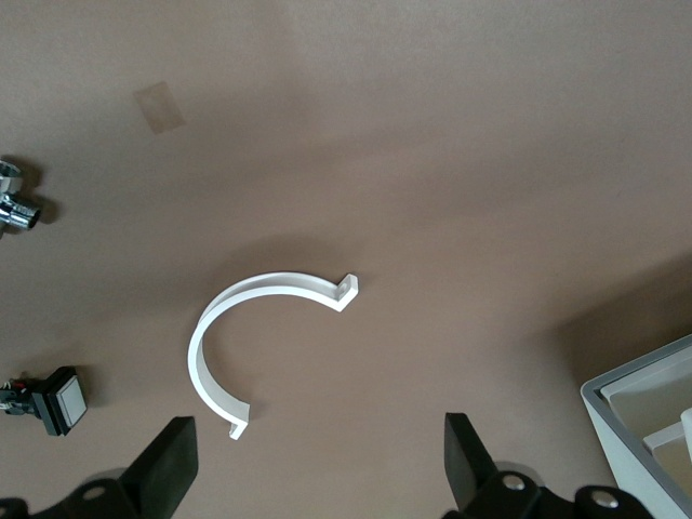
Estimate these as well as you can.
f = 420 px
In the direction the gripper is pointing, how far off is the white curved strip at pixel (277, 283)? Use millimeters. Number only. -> 183
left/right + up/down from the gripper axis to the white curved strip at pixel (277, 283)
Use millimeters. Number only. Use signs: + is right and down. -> [-49, -30]
